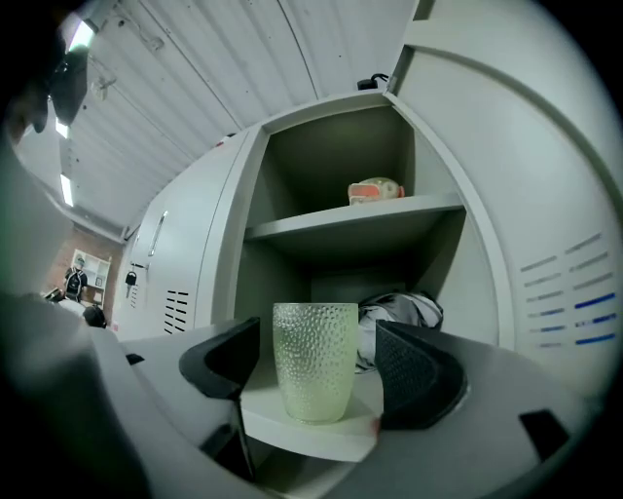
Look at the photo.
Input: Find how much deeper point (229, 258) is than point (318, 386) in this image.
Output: about 4.7 cm
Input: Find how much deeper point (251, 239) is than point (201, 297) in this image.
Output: about 7.6 cm
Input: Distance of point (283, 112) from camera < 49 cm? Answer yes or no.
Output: yes
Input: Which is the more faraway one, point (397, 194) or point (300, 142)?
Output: point (300, 142)
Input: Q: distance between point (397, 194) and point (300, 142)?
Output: about 22.0 cm
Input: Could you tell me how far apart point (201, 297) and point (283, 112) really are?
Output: about 34.9 cm
